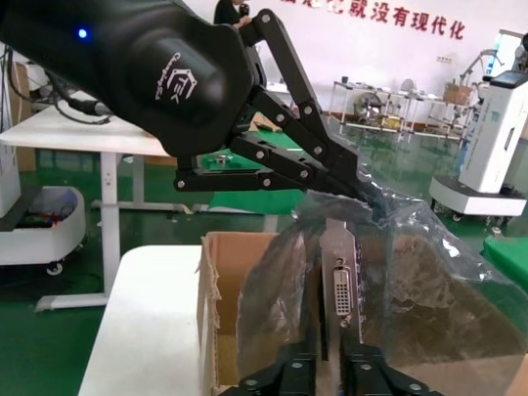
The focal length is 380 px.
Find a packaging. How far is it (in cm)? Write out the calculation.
Position in the image: (456, 94)
Opposite edges: (444, 91), (469, 97)
Size in pixels = √((469 − 444)² + (97 − 91)²) = 26 px
Physical size ≈ 34.9 cm
Distance from the camera = focal length × physical size ÷ size in pixels = 380 × 34.9 ÷ 26 = 510.1 cm
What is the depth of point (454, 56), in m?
5.514
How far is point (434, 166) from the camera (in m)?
4.547
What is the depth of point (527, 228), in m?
3.191
